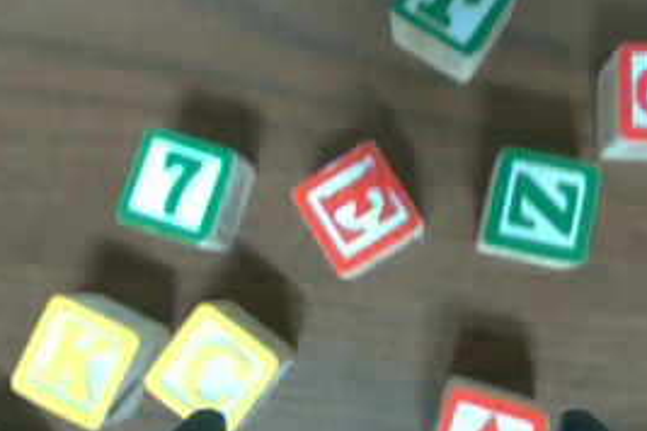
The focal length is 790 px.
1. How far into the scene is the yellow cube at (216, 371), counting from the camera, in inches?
8.9 in
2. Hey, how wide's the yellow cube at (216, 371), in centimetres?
3.2 cm
